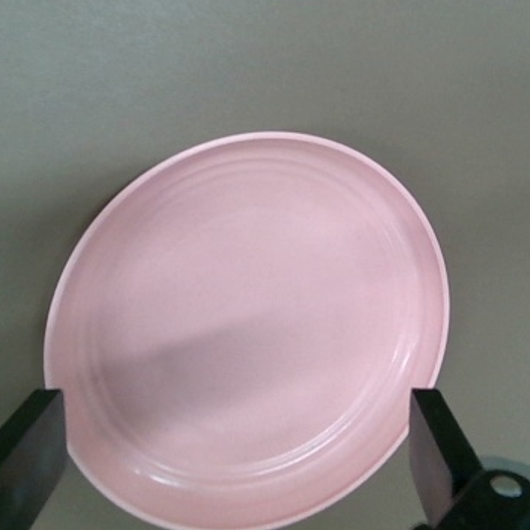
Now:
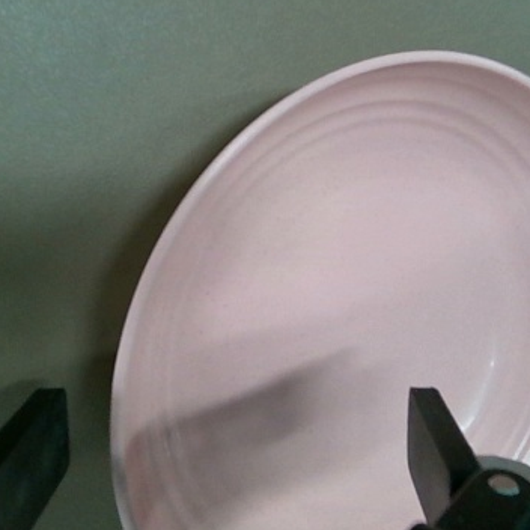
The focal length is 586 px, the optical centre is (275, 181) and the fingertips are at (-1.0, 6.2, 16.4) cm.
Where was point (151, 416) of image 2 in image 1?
[80, 368]
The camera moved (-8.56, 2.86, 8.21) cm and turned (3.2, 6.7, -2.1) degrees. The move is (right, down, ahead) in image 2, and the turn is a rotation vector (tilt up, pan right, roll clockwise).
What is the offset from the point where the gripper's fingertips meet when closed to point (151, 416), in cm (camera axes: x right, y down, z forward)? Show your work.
In image 1: (80, 368)
Lens distortion: small
Without the rotation = (80, 368) rotated by (-3.2, -6.7, 2.1) degrees = (-12, 406)
Disparity in x = -12 - 151 = -163 px
Pixels from centre = -12 - 275 = -287 px
Depth = (focal length × move right - pixels from centre × move ahead) / disparity = (586 × (-8.56) - (-287) × 8.21) / (-163) = (-5016.16 - (-2356.27)) / (-163) = -2659.89 / (-163) = 16.3 cm
Right of the camera = (x - centre x) × depth / focal length = (151 - 275) × 16.3 / 586 = -3.4 cm
Down from the camera = (y - centre y) × depth / focal length = (416 - 181) × 16.3 / 586 = 6.5 cm
From the fingertips = (right, down, depth) - fingertips = (-3.4, 6.5, 16.3) - (-1.0, 6.2, 16.4) = (-2.4, 0.3, -0.1) cm
Is that point where the fingertips would close? maybe
